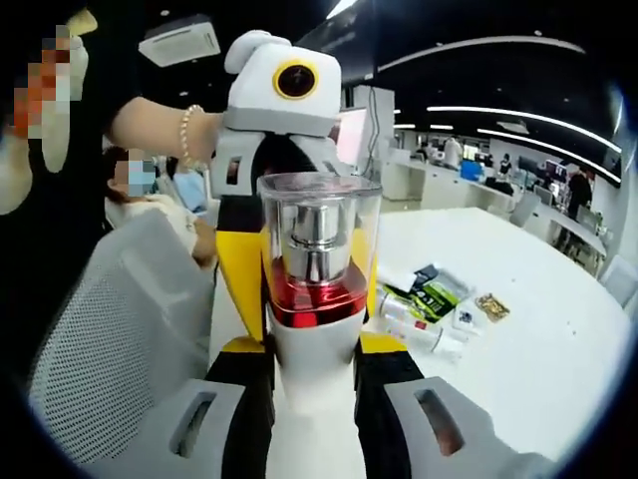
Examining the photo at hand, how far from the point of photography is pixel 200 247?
601 millimetres

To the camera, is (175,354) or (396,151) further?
(396,151)

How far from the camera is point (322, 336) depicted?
0.074 m

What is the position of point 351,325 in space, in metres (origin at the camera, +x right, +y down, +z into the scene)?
(0.014, 0.033, 0.078)

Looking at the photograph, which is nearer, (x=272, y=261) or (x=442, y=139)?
(x=272, y=261)

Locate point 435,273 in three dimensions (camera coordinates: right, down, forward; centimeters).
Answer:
(23.6, 6.6, 36.7)

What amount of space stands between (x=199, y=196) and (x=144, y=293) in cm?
135.6

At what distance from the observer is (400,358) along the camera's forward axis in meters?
0.074

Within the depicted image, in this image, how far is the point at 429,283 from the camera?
339 millimetres

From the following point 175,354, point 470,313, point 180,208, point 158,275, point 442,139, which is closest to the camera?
point 175,354

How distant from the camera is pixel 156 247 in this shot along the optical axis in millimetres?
240

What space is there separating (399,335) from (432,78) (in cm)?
475.1

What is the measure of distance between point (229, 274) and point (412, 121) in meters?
6.159

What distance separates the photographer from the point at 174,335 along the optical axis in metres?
0.219

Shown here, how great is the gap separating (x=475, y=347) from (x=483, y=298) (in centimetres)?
13.0

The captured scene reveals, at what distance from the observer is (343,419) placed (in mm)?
150

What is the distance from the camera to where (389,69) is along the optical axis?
2922mm

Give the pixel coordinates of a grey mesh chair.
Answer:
(110, 329)
